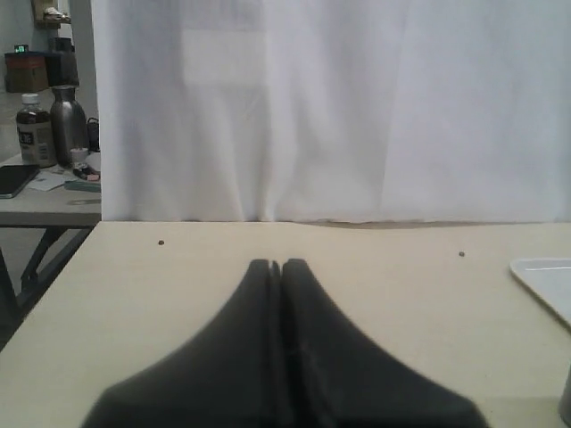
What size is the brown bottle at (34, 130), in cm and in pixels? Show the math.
Physical size ~ 16.2 cm
Edge pixels: (29, 94), (40, 167)
Apparent size = sqrt((40 - 29)**2 + (167 - 94)**2) = 74 px
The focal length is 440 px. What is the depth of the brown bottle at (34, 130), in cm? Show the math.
Distance = focal length * physical size / apparent size = 440 * 16.2 / 74 = 96.3 cm
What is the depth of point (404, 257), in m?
0.624
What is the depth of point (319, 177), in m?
0.694
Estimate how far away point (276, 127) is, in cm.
65.7
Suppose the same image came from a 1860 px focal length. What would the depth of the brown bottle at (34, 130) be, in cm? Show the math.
Distance = focal length * physical size / apparent size = 1860 * 16.2 / 74 = 407.2 cm
